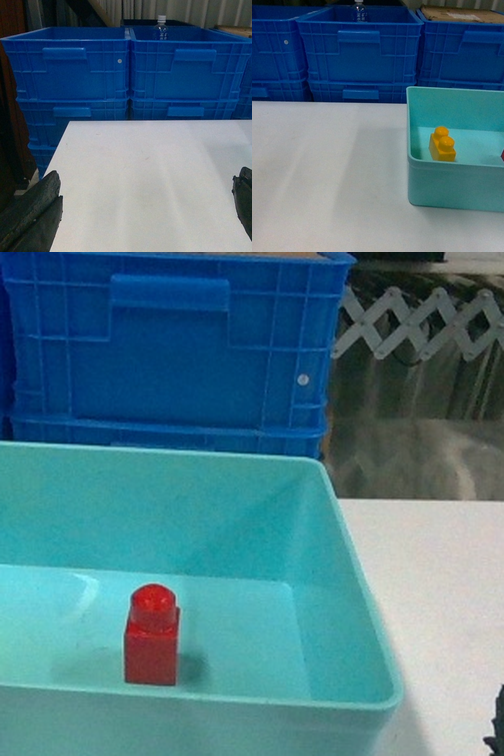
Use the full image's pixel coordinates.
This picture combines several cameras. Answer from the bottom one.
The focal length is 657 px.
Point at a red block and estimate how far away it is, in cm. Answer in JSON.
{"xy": [152, 638], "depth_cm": 36.3}
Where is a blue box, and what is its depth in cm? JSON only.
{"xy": [126, 750], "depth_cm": 26.0}
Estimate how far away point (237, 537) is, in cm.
46.8
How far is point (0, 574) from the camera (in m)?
0.478
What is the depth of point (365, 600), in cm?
30.4
